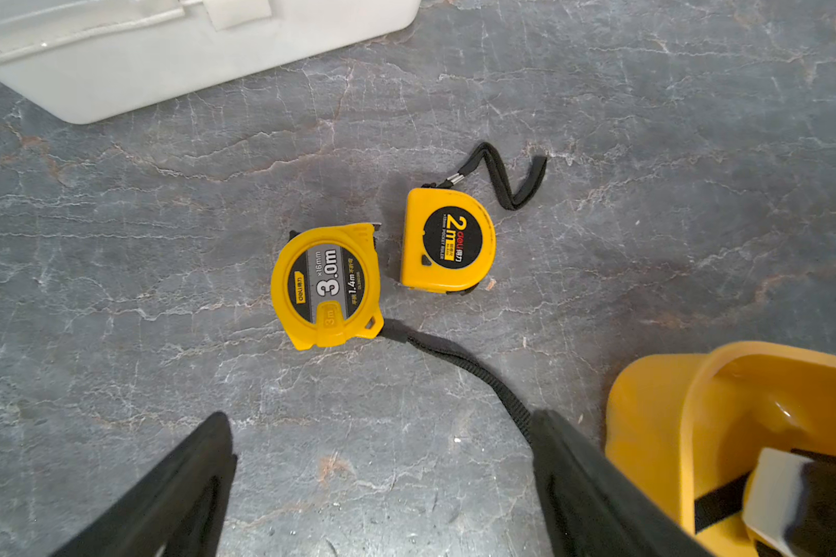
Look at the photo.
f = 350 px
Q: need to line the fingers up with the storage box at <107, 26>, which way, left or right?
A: Left
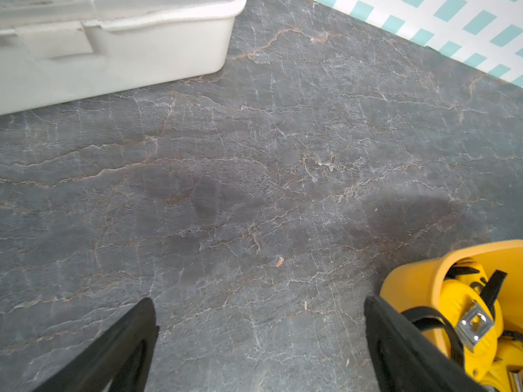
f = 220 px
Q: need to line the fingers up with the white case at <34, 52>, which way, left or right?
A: Left
